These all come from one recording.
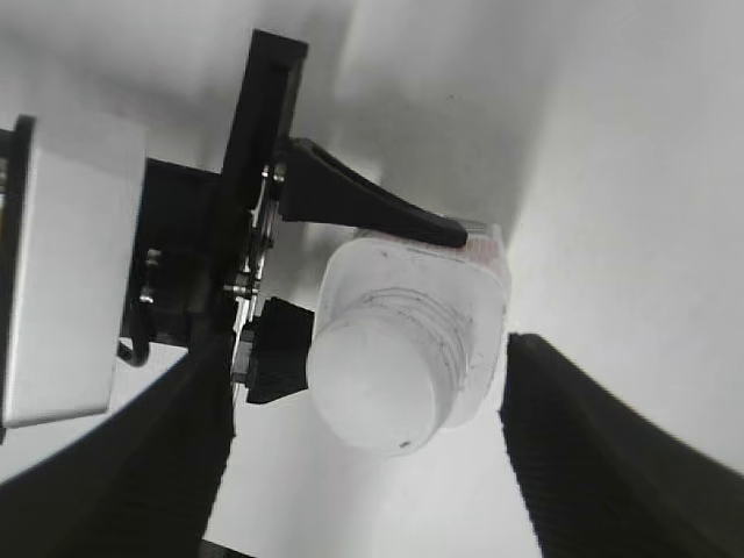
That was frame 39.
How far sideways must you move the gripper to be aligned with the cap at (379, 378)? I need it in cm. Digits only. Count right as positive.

0.3

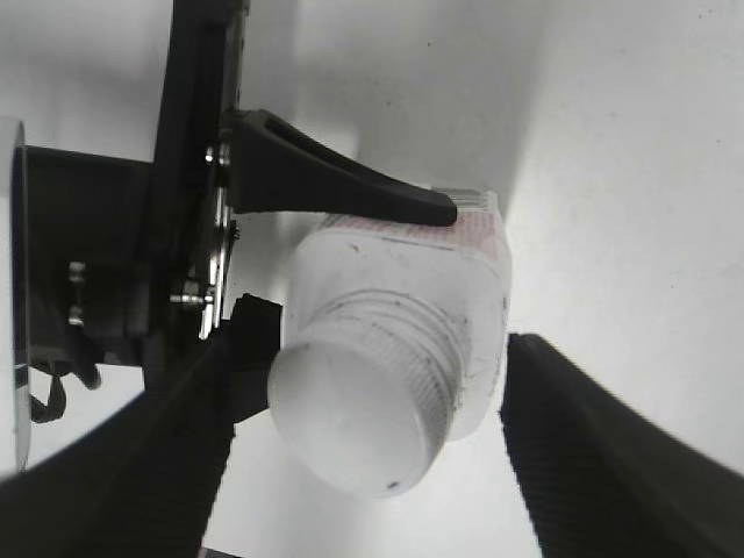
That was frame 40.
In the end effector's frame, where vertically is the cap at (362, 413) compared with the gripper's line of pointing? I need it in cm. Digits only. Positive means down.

0.4

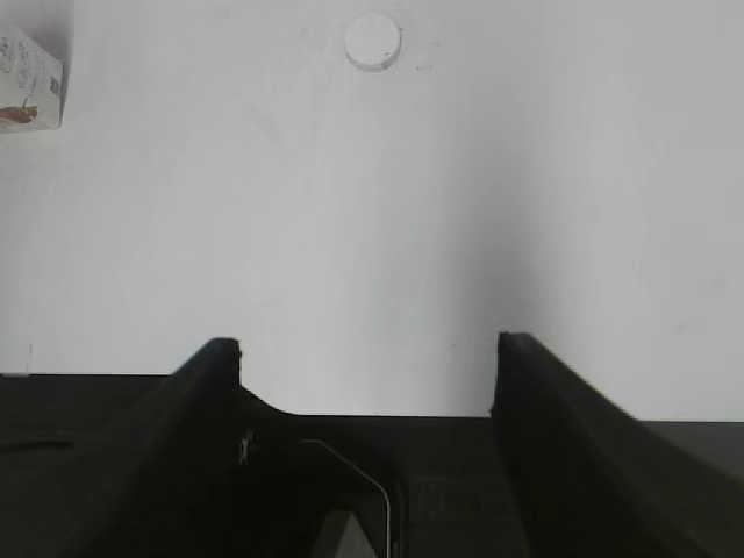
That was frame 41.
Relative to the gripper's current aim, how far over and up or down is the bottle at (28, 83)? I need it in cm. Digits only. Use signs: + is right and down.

[-21.7, -2.2]

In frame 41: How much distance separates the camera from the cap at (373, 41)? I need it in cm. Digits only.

39.8

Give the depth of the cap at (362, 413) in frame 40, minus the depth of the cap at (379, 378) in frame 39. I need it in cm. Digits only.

-2.9

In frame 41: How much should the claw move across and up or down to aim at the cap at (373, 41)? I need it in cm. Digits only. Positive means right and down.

[0.9, -4.5]

